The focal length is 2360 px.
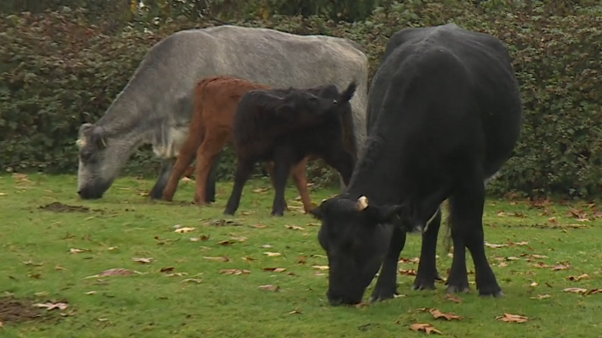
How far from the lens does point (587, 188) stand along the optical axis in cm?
3224

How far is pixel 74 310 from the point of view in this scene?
49.1ft

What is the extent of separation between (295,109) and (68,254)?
538cm

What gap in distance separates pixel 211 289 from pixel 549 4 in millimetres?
24057

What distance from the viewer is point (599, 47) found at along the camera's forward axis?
32.5 meters

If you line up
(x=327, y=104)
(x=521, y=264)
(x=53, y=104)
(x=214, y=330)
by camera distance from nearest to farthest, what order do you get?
(x=214, y=330), (x=521, y=264), (x=327, y=104), (x=53, y=104)

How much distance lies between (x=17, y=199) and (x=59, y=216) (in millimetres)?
4266

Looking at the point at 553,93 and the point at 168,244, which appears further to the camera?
the point at 553,93

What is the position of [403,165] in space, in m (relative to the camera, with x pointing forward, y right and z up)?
(15.55, 0.67, 0.03)

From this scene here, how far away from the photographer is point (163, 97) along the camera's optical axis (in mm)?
30785

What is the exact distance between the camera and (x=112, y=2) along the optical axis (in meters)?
61.4

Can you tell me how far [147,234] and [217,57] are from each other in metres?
9.28

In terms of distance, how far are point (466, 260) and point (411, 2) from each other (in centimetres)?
1968

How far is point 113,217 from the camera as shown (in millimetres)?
24683

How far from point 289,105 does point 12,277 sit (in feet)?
26.1

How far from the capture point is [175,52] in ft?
102

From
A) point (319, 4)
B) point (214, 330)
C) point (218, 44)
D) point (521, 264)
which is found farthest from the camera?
point (319, 4)

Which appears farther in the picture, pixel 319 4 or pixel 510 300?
pixel 319 4

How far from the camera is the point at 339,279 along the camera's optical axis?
1510 centimetres

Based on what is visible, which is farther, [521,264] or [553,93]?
[553,93]

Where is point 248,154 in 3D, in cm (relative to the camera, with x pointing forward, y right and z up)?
(2535, -57, 15)

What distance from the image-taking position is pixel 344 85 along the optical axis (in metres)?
32.3

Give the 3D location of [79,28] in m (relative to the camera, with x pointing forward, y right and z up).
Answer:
(40.41, -3.78, 2.41)
